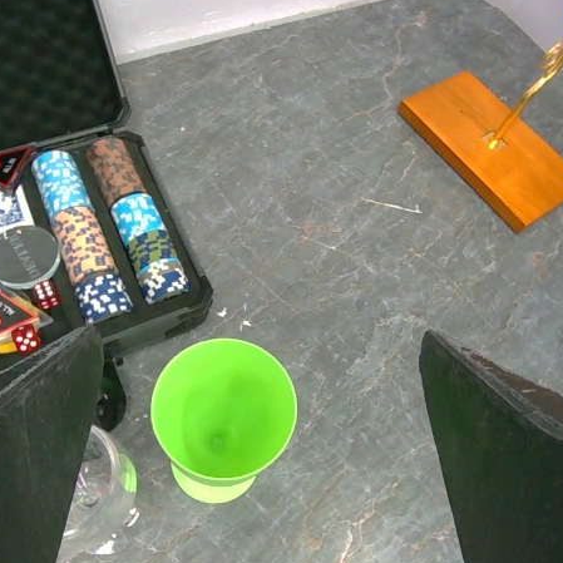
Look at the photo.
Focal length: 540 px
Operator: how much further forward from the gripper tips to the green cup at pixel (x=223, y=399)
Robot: 9.7 cm
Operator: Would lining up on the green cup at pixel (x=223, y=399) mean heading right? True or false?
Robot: false
